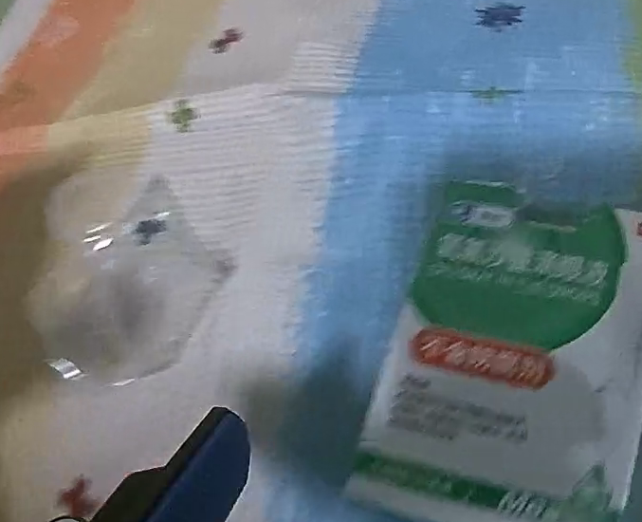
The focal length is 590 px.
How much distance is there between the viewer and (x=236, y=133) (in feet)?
0.83

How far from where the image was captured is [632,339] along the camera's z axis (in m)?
0.13

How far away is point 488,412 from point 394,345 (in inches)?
1.25

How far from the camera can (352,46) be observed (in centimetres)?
25.7

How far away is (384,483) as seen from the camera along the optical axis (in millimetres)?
140

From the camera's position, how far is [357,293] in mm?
195

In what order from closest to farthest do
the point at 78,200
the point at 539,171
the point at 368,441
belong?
1. the point at 368,441
2. the point at 539,171
3. the point at 78,200

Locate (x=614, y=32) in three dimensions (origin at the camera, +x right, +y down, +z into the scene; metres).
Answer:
(0.121, -0.100, 0.213)

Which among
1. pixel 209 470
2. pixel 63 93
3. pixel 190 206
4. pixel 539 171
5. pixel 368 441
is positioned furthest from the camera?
pixel 63 93

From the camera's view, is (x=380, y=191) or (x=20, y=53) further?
(x=20, y=53)

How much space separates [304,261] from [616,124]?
4.92 inches

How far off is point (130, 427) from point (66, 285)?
0.267ft

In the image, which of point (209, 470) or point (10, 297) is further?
point (10, 297)

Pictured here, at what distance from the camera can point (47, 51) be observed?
379 mm

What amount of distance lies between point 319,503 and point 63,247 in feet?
0.57

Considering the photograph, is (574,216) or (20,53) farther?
(20,53)

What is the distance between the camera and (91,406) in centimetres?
21.3

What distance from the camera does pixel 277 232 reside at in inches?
8.62

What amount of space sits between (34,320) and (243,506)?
5.49 inches

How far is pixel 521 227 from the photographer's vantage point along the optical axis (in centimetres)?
15.8

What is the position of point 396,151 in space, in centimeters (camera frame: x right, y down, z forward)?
(2.8, -4.1, 21.7)

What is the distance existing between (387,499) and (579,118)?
0.496 feet

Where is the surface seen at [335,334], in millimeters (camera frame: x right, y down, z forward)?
(4, 24, 191)
